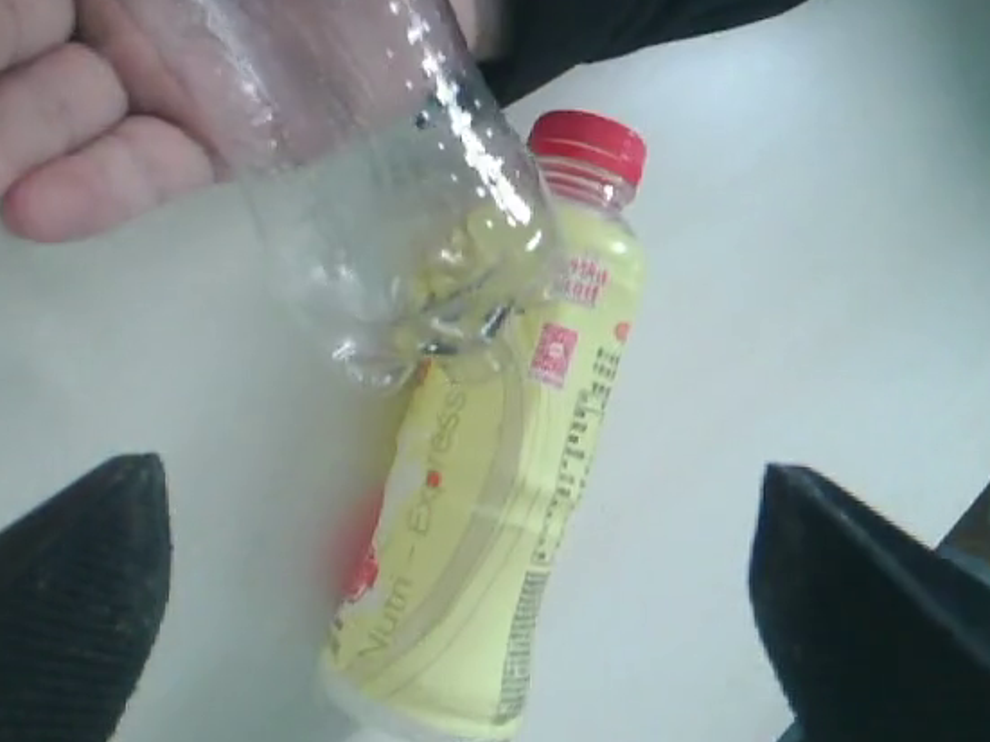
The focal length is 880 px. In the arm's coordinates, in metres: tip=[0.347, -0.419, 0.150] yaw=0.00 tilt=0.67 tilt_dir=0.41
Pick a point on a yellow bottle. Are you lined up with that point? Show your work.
Yellow bottle: at (503, 509)
Where the gripper would land if lowered vertically: (130, 351)
Offset right in the image ≈ 0.085 m
Offset up in the image ≈ -0.045 m
Image right, in the arm's axes = (cos(yaw), sin(yaw)) = (cos(0.00), sin(0.00)) = (1.000, 0.000)
Image up, in the arm's axes = (-sin(yaw), cos(yaw)) = (0.000, 1.000)
Move = offset right × image right + offset up × image up = 0.085 × (1.000, 0.000) + (-0.045) × (0.000, 1.000) = (0.085, -0.045) m
New position = tip + move = (0.347, -0.419) + (0.085, -0.045) = (0.432, -0.464) m
Length of the move = √(0.085² + (-0.045)²) = 0.096 m
Lined up (within 0.02 m)? 0.096 ≥ 0.02, so no
